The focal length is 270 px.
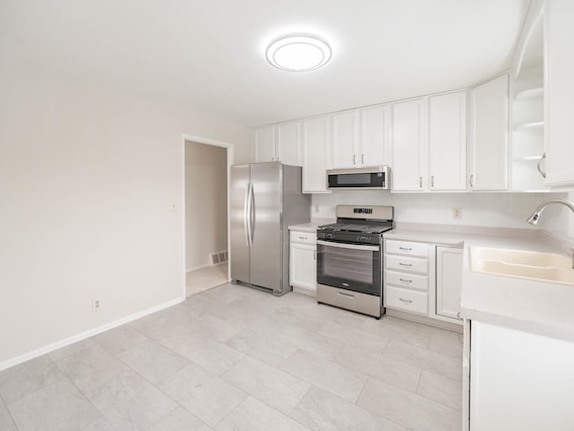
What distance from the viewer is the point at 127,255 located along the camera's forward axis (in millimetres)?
2985

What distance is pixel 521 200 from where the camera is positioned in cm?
271

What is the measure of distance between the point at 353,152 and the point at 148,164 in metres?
2.43

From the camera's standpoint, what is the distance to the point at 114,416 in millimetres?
1709

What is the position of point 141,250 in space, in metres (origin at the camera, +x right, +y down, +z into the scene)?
(-1.63, 0.39, 3.11)

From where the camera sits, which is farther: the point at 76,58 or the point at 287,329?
the point at 287,329

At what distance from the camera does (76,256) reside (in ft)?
8.53

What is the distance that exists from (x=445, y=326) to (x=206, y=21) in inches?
129

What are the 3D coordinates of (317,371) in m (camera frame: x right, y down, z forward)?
(0.24, 1.20, 2.10)

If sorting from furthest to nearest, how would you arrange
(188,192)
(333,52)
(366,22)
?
1. (188,192)
2. (333,52)
3. (366,22)

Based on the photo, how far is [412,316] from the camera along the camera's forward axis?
289cm

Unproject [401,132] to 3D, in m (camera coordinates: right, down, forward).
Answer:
(1.31, -0.95, 3.09)

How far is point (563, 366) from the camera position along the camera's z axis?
847 millimetres

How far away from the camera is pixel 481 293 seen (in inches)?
43.7

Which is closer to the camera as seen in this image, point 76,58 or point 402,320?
point 76,58

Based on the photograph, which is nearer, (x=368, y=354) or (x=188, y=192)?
(x=368, y=354)

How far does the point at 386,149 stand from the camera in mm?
3201

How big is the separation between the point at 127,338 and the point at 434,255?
308 centimetres

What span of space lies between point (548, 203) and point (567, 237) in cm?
76

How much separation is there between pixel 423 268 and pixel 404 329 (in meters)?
0.64

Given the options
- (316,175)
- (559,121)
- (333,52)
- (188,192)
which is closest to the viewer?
(559,121)

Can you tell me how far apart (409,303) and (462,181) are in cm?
137

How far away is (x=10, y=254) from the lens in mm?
2247
